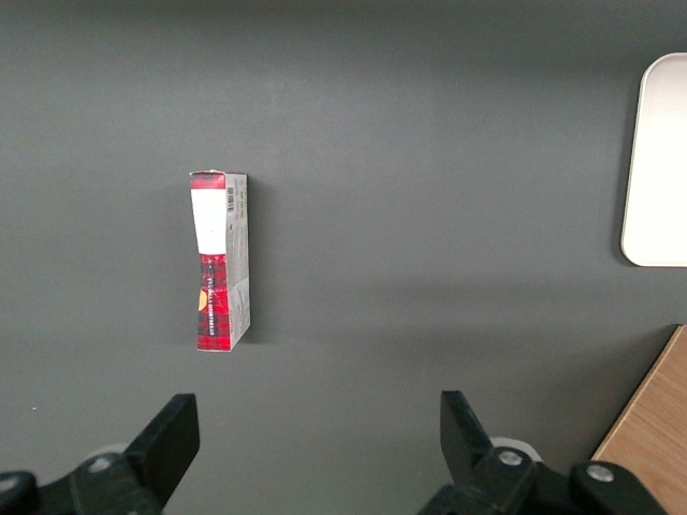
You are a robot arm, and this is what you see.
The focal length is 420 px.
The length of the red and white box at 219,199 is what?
20.2 cm
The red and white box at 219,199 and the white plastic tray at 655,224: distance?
55.3 cm
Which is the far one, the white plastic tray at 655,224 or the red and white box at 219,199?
The white plastic tray
